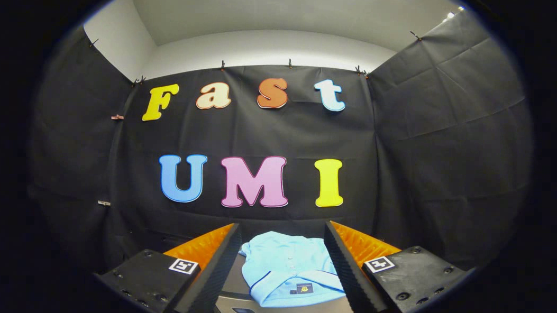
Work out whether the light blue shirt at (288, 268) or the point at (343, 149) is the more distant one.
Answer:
the point at (343, 149)
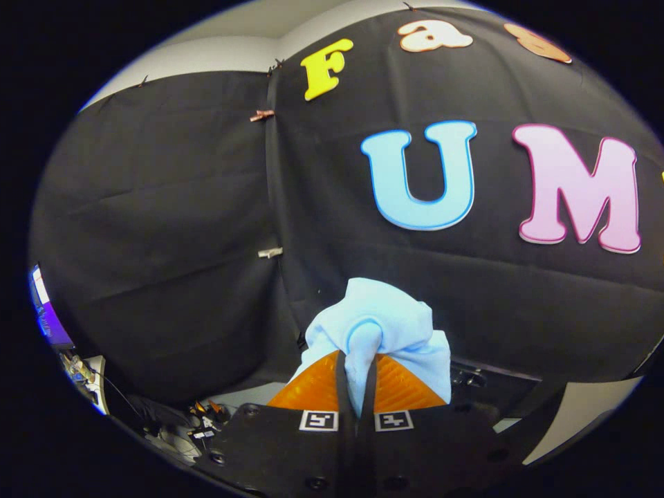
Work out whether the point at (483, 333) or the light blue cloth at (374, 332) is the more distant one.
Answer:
the point at (483, 333)
